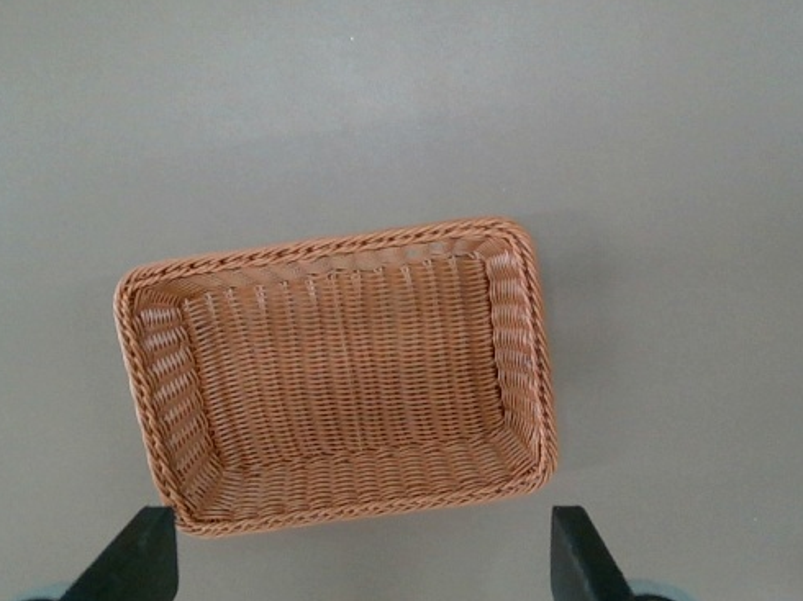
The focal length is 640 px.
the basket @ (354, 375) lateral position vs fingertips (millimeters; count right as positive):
-36
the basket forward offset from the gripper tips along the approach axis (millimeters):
411
